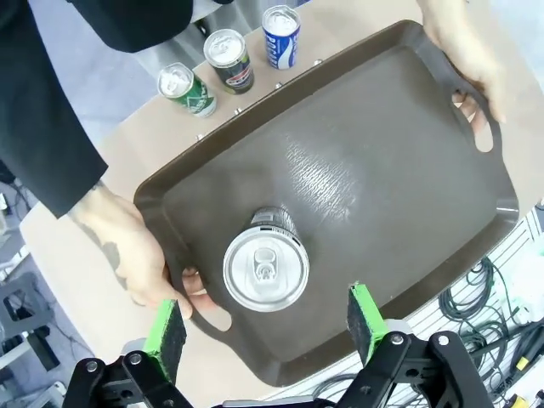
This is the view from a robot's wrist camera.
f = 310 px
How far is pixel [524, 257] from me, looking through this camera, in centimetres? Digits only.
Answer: 63.0
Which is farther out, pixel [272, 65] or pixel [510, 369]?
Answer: pixel [510, 369]
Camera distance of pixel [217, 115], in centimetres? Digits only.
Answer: 49.9
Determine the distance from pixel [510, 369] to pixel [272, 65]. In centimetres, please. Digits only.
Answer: 109.2
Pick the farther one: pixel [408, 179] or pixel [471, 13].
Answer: pixel [471, 13]
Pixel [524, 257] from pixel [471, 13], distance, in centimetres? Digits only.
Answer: 64.0
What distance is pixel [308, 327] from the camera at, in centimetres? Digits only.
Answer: 35.6
